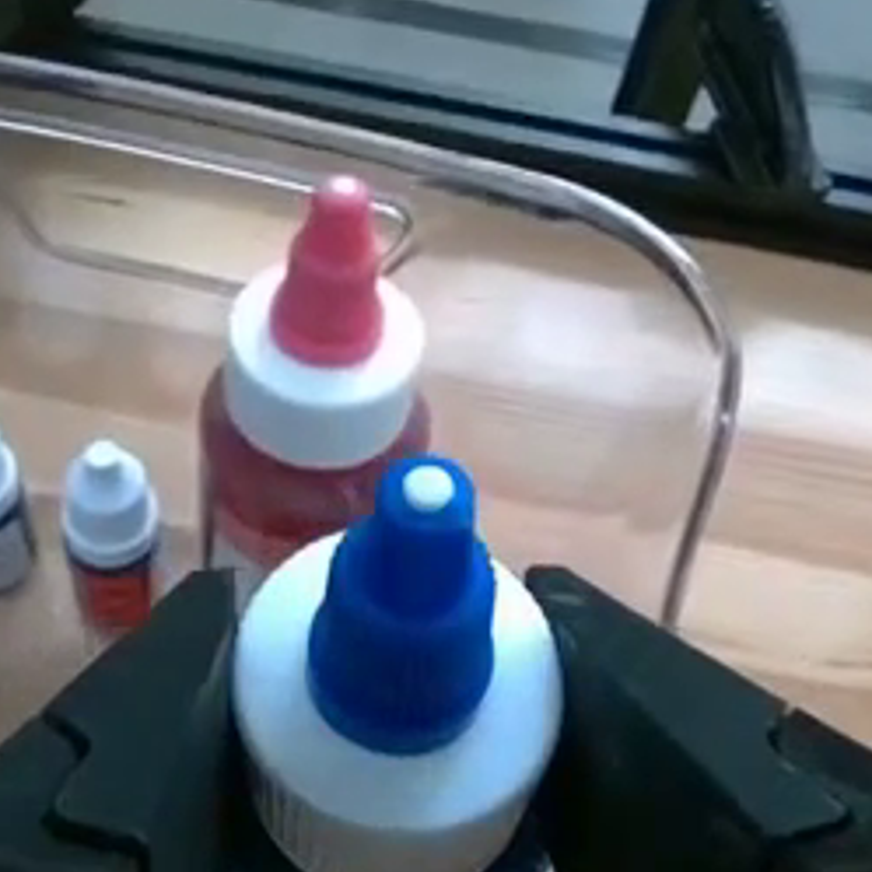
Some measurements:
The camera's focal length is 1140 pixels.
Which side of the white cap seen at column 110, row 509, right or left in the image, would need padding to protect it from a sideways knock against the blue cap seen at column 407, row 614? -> right
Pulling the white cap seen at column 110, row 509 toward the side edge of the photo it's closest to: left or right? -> left
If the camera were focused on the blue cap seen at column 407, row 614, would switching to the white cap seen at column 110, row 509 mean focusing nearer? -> no
